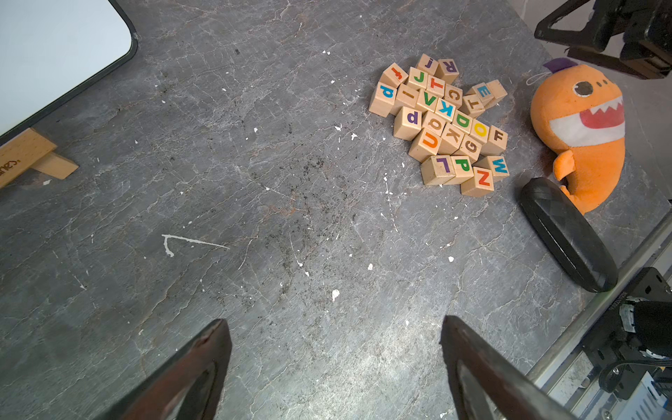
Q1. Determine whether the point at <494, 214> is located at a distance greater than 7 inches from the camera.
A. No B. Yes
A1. B

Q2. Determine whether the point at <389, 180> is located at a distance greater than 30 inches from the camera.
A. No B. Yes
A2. A

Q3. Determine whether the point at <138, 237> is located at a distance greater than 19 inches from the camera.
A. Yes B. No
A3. B

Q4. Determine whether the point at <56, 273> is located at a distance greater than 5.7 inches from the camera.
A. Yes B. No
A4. A

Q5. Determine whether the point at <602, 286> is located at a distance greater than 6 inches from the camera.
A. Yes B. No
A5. A

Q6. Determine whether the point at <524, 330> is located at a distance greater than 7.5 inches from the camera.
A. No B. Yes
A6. B

